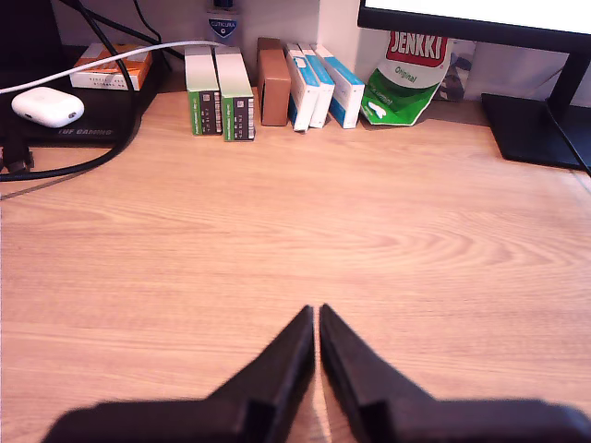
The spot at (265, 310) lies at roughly 26.6 centimeters from the camera.
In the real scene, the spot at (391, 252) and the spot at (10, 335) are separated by 25.1 centimeters, point to point.
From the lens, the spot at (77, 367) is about 22.5 centimeters away.
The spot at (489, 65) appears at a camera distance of 55.7 centimeters.
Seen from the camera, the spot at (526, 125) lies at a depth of 51.1 centimeters.
